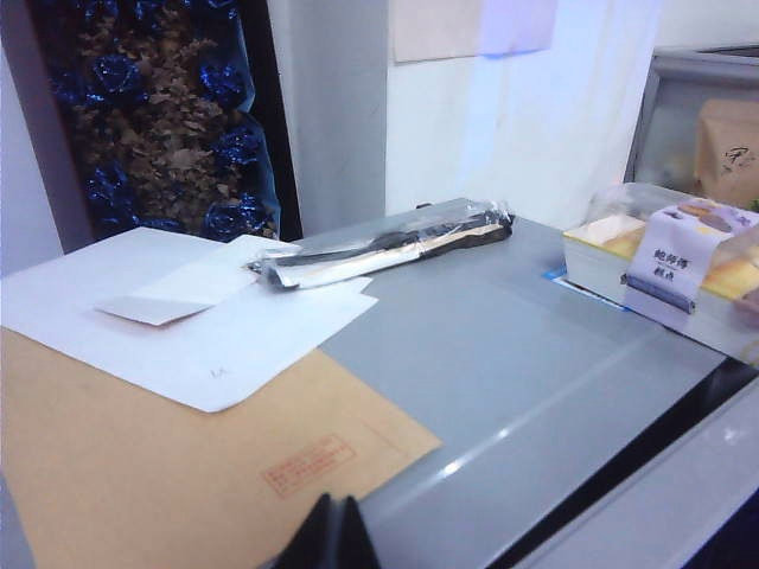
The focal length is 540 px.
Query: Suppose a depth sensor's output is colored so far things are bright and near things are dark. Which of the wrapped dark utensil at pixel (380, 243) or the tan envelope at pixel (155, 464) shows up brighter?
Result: the wrapped dark utensil
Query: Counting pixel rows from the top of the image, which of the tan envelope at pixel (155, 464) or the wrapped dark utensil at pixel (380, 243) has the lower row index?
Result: the wrapped dark utensil
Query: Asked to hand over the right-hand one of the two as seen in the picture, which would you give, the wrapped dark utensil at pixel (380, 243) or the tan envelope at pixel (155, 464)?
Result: the wrapped dark utensil
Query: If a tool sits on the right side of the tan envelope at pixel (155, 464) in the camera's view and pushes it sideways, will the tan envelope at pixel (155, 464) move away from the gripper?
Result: yes
